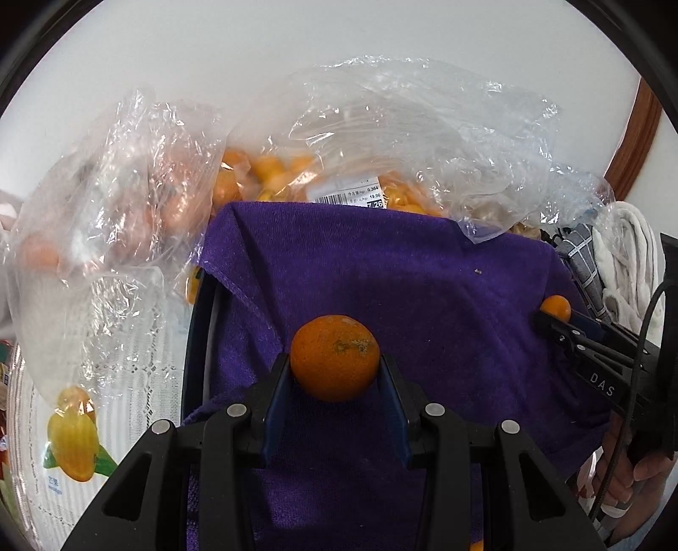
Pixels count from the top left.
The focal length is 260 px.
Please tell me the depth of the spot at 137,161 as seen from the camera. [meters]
0.117 m.
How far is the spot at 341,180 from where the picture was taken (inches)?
7.0 in.
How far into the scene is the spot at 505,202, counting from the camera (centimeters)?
19.8 cm.
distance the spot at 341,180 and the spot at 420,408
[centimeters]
16.0 cm.
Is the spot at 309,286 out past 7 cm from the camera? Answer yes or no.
Yes.
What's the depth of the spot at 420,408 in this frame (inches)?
3.0 in.
